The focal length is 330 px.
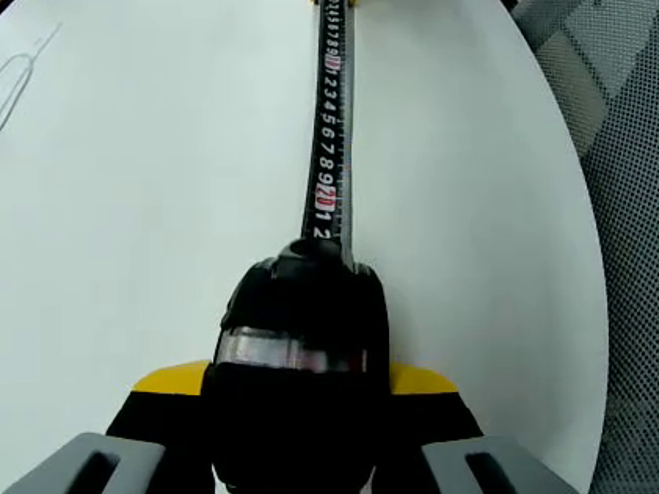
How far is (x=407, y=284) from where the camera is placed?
0.525ft

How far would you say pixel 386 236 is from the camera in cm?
16.9

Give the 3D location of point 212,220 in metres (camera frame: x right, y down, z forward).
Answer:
(-0.064, -0.014, 0.175)

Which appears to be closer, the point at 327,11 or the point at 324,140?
the point at 324,140

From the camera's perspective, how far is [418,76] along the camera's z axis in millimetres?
204

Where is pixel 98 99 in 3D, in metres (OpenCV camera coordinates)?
(-0.201, -0.124, 0.216)

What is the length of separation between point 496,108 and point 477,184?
67mm

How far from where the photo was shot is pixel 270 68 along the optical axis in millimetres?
212

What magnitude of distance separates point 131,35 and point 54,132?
0.132 meters

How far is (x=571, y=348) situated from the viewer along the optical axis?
5.65 inches

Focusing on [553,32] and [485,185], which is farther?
[553,32]

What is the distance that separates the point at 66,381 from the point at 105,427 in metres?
0.040

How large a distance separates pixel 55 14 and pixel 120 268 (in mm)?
539

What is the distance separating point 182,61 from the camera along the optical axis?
8.73 inches

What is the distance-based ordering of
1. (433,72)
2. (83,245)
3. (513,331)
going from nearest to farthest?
(513,331)
(83,245)
(433,72)

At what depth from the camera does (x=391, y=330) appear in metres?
0.153

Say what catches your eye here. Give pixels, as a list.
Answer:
- case (295,341)

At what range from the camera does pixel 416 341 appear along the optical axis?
0.495 feet
